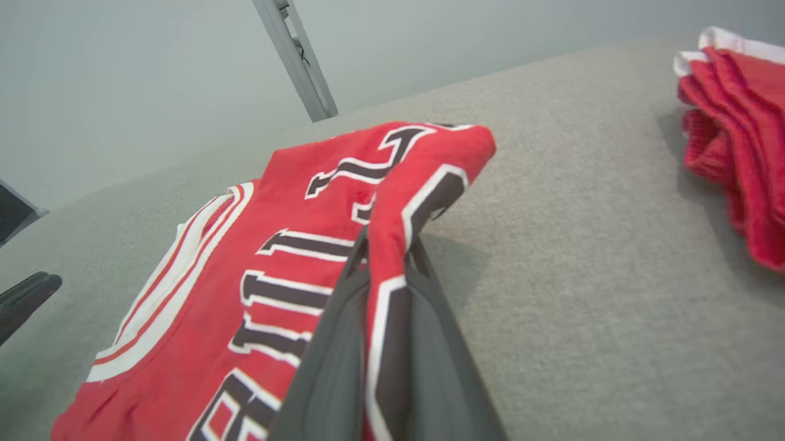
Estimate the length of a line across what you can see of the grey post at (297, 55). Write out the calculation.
Real size ≈ 6.5 cm
Edges: (283, 63), (312, 49)
Size in the image = √((312 - 283)² + (63 - 49)²) = 32 px
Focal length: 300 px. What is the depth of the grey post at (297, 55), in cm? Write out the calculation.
Depth = focal length · real size / size in the image = 300 · 6.5 / 32 = 60.9 cm
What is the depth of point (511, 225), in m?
0.17
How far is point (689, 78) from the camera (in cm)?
16.5
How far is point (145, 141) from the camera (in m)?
0.72
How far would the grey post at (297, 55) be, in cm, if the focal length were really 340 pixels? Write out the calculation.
Depth = focal length · real size / size in the image = 340 · 6.5 / 32 = 69.1 cm
